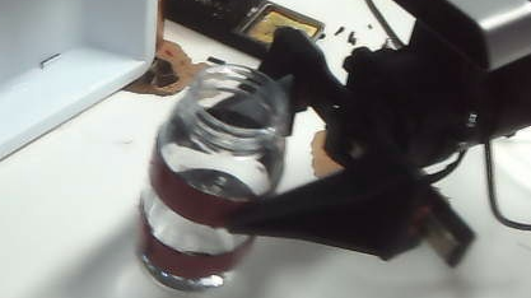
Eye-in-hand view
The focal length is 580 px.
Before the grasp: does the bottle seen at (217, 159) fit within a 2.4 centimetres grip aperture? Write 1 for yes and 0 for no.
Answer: 0
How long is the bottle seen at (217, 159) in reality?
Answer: 11.2 centimetres
